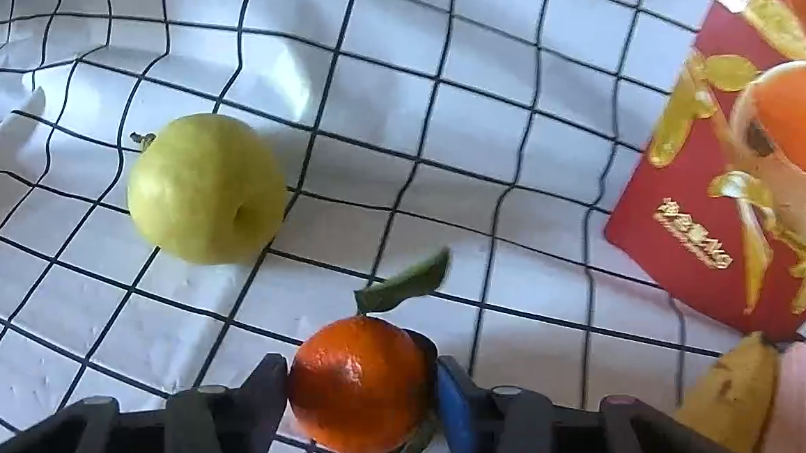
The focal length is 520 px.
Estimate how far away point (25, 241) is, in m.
0.220
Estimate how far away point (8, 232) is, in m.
0.223
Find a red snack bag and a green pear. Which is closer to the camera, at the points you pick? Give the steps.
Red snack bag: at (774, 168), depth ≈ 15.0 cm
Green pear: at (205, 193), depth ≈ 18.1 cm
Comparison: 15.0 < 18.1
Closer: red snack bag
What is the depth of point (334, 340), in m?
0.131
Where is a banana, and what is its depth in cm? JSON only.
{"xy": [727, 407], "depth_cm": 13.9}
